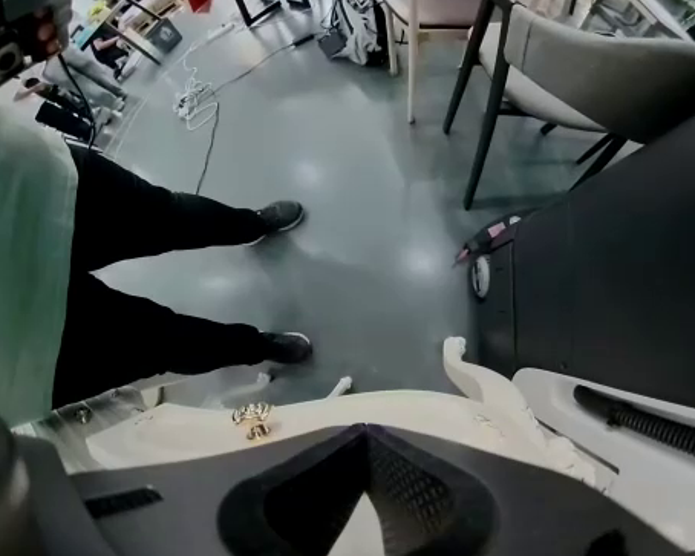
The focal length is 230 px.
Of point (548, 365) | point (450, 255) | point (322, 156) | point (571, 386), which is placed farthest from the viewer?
point (322, 156)

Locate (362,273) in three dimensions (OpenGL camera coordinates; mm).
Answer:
(52, 17, -834)

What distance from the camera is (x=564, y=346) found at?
298 millimetres

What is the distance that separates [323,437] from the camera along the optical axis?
0.086 meters

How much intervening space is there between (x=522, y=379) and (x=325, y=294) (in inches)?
26.42

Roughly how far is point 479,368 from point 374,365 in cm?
42.8

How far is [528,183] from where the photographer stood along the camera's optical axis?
0.750m

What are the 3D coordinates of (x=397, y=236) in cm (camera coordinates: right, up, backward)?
(17.8, 15.1, -82.6)

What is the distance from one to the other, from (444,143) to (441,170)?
0.135 m

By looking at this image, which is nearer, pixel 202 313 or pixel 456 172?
pixel 456 172

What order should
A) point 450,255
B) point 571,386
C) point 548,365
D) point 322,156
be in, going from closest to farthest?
1. point 571,386
2. point 548,365
3. point 450,255
4. point 322,156

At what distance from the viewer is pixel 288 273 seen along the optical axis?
0.892m

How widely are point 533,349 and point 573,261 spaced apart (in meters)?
0.209

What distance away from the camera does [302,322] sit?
2.809 ft

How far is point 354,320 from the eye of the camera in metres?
0.817

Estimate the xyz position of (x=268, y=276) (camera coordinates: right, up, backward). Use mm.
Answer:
(-313, 10, -909)

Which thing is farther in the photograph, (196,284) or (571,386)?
(196,284)

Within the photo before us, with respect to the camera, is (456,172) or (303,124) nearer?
(456,172)

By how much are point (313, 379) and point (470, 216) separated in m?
0.845

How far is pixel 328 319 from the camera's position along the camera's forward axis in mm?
837

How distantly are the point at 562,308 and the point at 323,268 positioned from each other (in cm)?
72.8

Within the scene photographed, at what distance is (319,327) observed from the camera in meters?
0.841

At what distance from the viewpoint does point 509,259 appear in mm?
501
